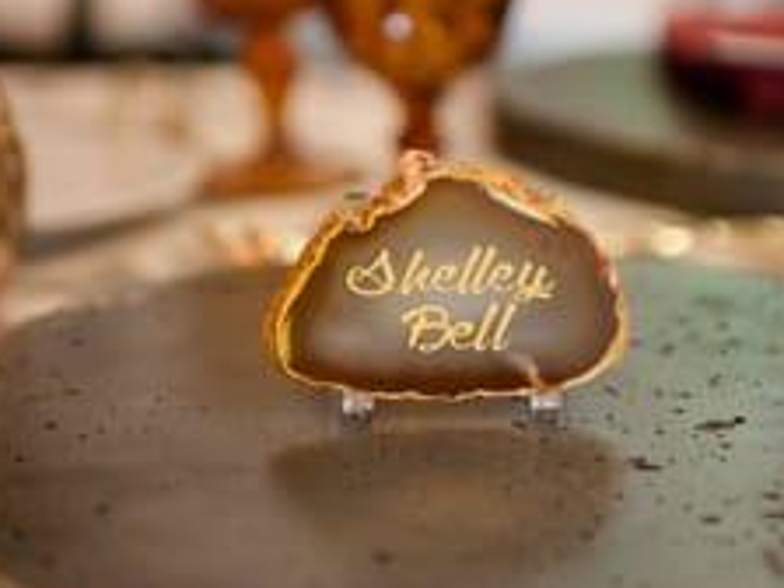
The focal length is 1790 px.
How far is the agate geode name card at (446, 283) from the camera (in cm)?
67.9
